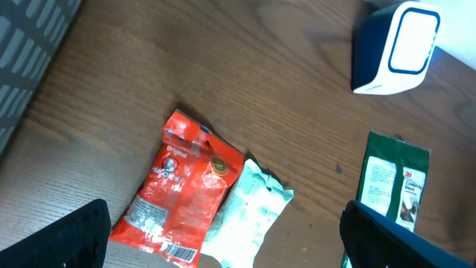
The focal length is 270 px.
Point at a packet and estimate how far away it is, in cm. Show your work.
Pixel: (162, 227)
Endpoints: (148, 177), (216, 211)
Size in pixels = sqrt((216 - 148)**2 + (211 - 177)**2) = 76 px
Physical size ~ 9.0 cm
Distance = focal length * physical size / size in pixels = 270 * 9.0 / 76 = 32.0 cm
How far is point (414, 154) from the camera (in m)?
0.456
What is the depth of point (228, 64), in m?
0.359
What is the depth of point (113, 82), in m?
0.315
